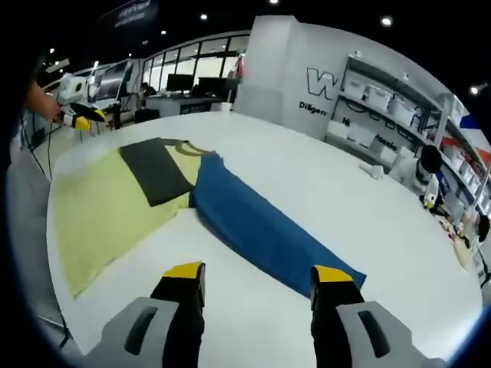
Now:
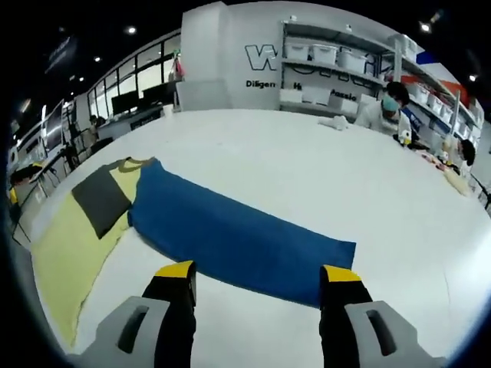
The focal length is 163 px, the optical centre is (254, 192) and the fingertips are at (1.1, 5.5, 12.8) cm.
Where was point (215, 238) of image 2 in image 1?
[270, 241]
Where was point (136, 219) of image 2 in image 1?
[197, 203]
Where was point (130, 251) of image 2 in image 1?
[186, 229]
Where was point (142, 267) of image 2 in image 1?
[194, 246]
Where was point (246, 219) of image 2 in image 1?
[295, 235]
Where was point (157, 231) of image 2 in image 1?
[219, 220]
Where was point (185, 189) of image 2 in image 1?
[246, 193]
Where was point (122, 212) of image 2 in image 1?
[182, 192]
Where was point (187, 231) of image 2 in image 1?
[246, 229]
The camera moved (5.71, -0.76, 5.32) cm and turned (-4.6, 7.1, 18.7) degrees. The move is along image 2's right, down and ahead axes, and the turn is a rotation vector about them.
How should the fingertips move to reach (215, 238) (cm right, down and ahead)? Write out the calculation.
In image 1: (270, 241)
Lens distortion: small
With the camera's turn undone = (270, 241) rotated by (4.6, -7.1, -18.7) degrees = (262, 223)
Disparity in x = 262 - 215 = 47 px
Pixels from centre = 262 - 254 = 8 px
Depth = (focal length × move right - pixels from centre × move ahead) / disparity = (163 × 5.71 - 8 × 5.32) / 47 = (930.73 - 42.56) / 47 = 888.17 / 47 = 18.9 cm
Right of the camera ≈ -4.7 cm
Down from the camera ≈ 5.6 cm
From the fingertips = (right, down, depth) - fingertips = (-4.7, 5.6, 18.9) - (1.1, 5.5, 12.8) = (-5.8, 0.1, 6.1) cm
Between the fingers? no
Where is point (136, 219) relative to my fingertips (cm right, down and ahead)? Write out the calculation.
In image 1: (197, 203)
Lens distortion: too large to triangulate
Depth ≈ 18.1 cm
Right of the camera ≈ -16.6 cm
Down from the camera ≈ 3.9 cm
From the fingertips = (right, down, depth) - fingertips = (-16.6, 3.9, 18.1) - (1.1, 5.5, 12.8) = (-17.7, -1.6, 5.3) cm
Between the fingers? no
